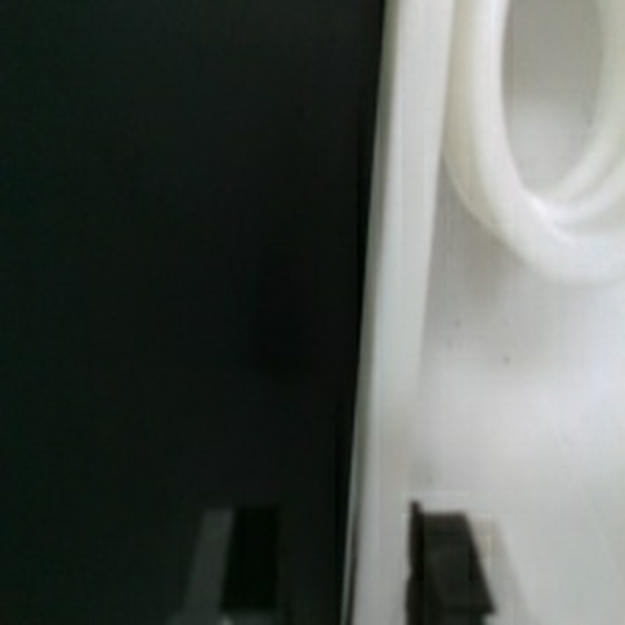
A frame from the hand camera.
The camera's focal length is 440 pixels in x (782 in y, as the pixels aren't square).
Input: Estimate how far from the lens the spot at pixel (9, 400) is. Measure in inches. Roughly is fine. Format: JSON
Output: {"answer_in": 4}
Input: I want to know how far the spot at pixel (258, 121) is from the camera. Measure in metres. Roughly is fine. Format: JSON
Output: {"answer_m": 0.09}
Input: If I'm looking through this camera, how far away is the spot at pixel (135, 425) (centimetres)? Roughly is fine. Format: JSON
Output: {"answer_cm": 10}
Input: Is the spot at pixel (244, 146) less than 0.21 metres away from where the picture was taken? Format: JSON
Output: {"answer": true}
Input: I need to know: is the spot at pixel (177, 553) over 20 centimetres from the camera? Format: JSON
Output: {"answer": false}
